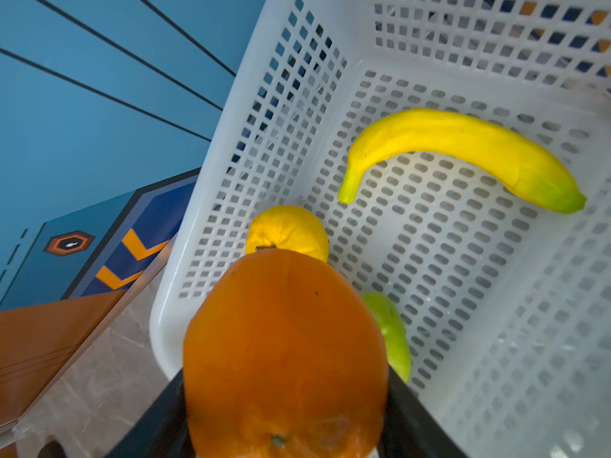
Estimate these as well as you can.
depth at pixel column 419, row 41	20.8 cm.
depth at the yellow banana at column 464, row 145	18.7 cm.
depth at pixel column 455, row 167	21.6 cm.
